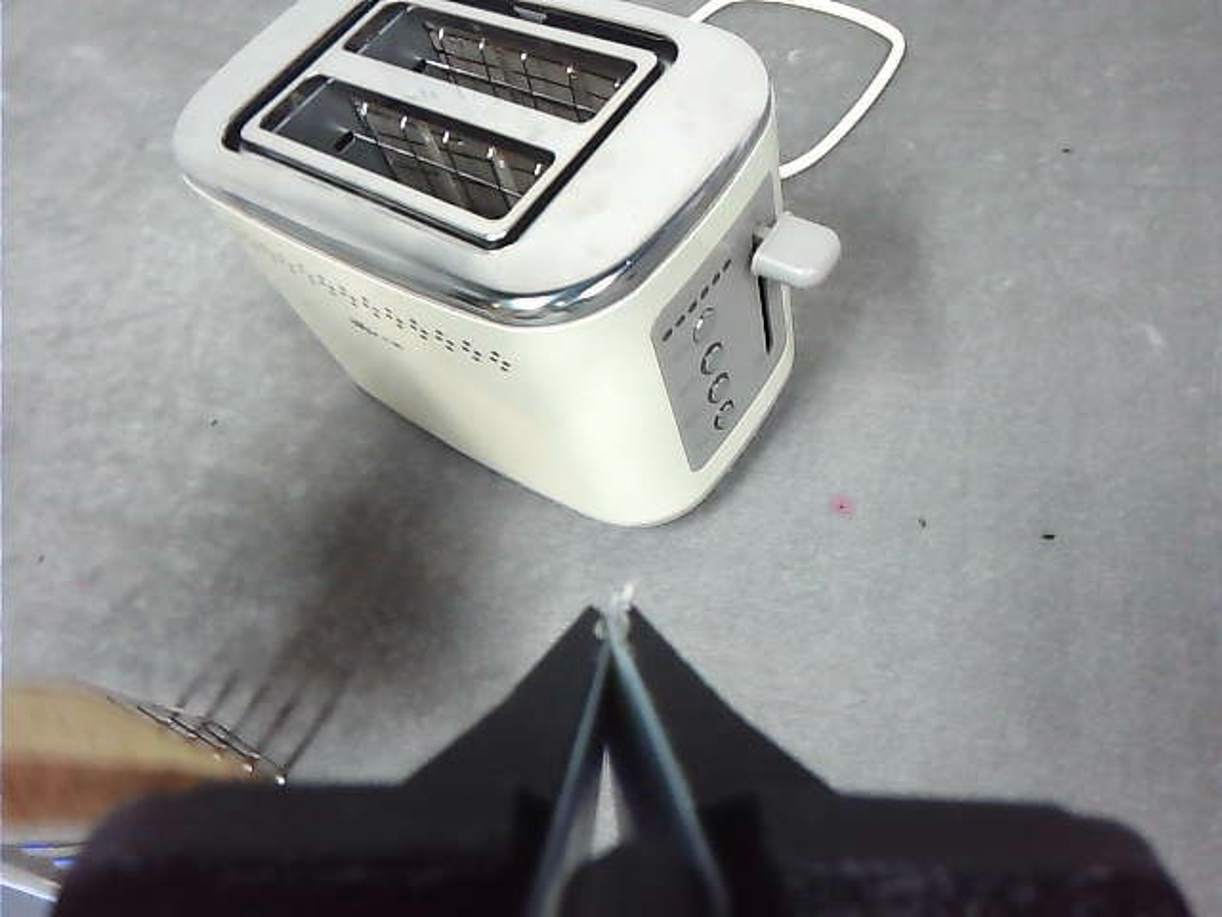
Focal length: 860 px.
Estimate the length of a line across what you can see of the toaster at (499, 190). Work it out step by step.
Actual size ≈ 28.8 cm
Endpoints: (240, 52), (793, 348)
Size in the image = √((793 - 240)² + (348 - 52)²) = 627 px
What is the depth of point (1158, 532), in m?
0.38
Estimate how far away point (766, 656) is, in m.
0.39
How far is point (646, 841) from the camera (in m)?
0.10
